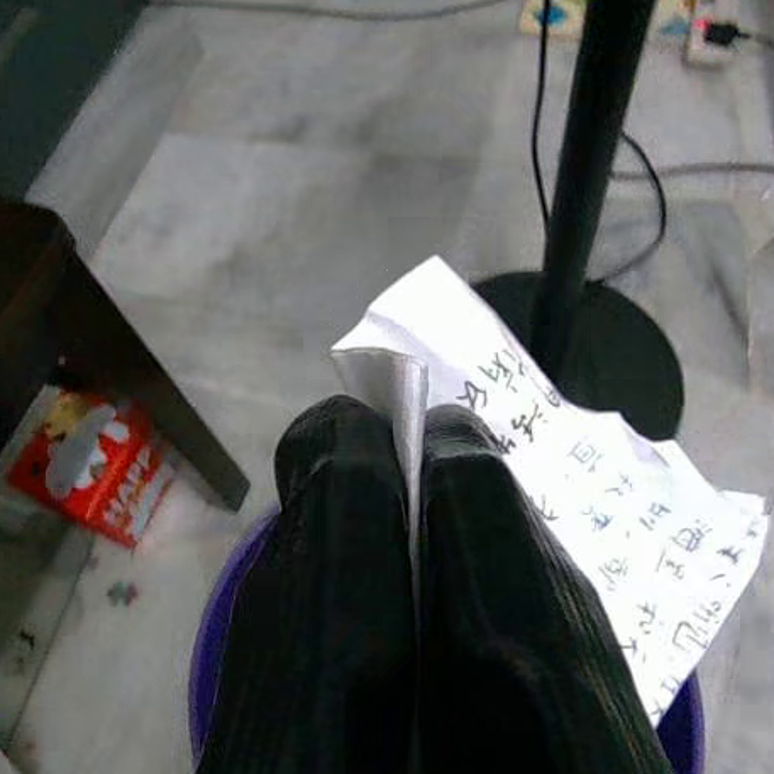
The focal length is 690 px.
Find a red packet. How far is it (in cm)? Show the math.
Location: (93, 464)
Opposite edges: (39, 428), (162, 495)
Span in the image = √((162 − 39)² + (495 − 428)²) = 140 px
Actual span ≈ 14.5 cm
Distance = focal length × actual span / span in the image = 690 × 14.5 / 140 = 71.5 cm
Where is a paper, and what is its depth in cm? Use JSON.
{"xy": [666, 546], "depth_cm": 12.1}
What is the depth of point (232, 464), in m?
0.707
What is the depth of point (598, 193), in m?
0.499
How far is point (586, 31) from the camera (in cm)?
40.2
